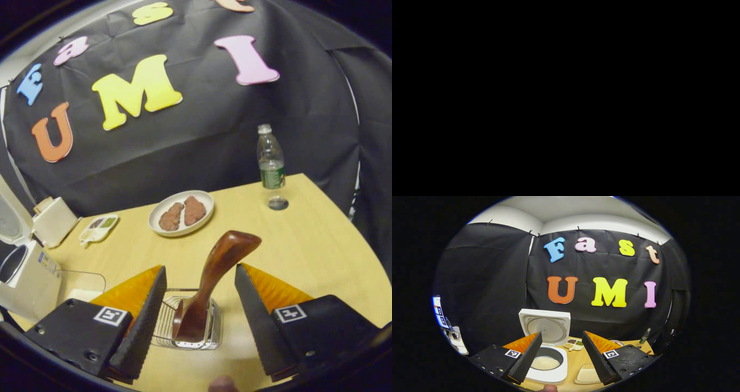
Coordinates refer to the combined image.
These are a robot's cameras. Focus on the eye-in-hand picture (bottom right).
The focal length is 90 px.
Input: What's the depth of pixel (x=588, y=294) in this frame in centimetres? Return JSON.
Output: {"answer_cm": 75.4}
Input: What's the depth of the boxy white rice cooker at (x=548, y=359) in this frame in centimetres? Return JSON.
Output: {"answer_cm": 34.8}
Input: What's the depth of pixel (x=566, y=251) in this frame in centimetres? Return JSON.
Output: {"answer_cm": 80.3}
